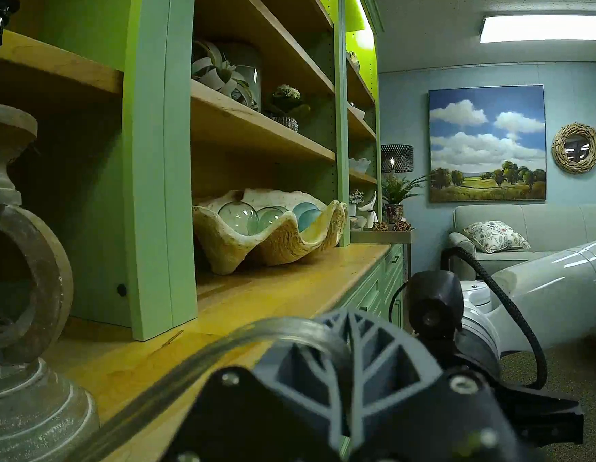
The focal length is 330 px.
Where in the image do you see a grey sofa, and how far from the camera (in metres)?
(539, 224), 2.838 metres

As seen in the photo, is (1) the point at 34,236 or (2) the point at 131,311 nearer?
(1) the point at 34,236

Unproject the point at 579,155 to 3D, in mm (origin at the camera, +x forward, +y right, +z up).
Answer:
(2835, 2877, 781)

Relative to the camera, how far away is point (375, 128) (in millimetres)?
2137

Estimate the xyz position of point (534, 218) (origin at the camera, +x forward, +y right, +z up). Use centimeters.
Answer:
(286.0, 229.2, 11.7)

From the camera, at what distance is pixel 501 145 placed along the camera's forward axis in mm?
3094

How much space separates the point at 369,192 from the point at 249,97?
55.76 inches

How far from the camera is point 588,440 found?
92.3cm

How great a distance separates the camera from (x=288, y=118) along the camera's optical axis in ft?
3.295

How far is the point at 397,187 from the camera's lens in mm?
3032

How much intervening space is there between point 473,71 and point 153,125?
3.751m

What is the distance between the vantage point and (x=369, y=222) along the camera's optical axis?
1.680 metres

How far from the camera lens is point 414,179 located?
339.8cm

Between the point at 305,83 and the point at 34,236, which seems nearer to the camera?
the point at 34,236

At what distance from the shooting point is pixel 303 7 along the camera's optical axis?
42.30 inches

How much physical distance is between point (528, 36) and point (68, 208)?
3.429m

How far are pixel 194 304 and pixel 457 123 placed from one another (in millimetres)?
3526

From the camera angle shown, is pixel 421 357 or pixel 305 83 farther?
pixel 305 83
